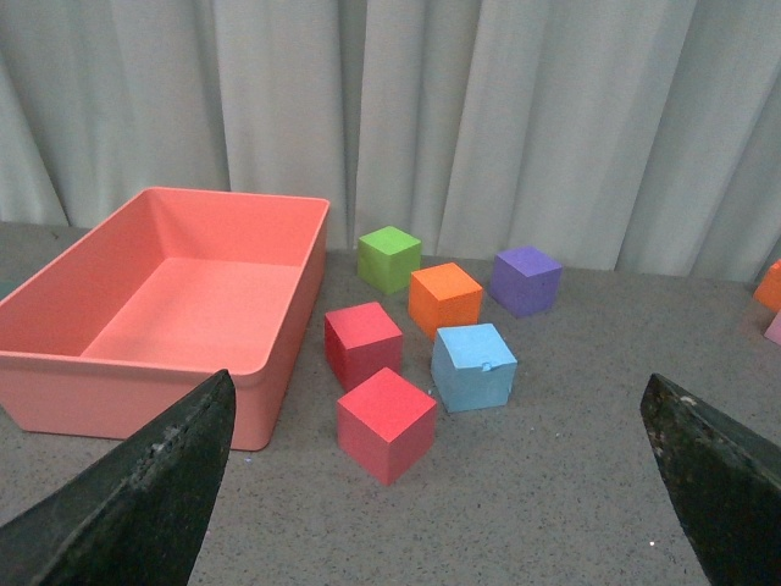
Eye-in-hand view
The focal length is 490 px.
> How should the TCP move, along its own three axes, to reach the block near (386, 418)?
Left: 1 cm; down: 20 cm; forward: 21 cm
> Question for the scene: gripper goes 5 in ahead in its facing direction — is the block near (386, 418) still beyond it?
Yes
